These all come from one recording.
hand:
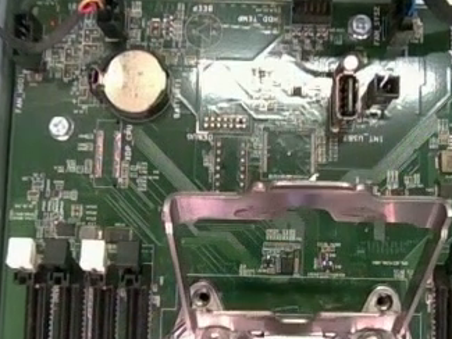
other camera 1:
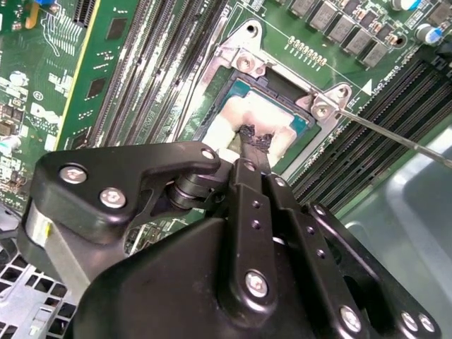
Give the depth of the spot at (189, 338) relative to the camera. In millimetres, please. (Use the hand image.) 164 mm.
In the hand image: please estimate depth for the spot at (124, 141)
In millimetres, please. 178 mm.
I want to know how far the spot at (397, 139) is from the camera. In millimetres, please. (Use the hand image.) 173 mm.
